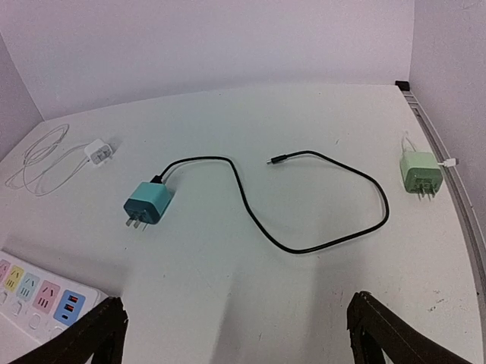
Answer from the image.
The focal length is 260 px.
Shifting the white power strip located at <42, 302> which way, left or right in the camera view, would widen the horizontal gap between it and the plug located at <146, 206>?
Left.
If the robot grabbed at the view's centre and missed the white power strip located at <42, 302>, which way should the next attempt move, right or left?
Left.
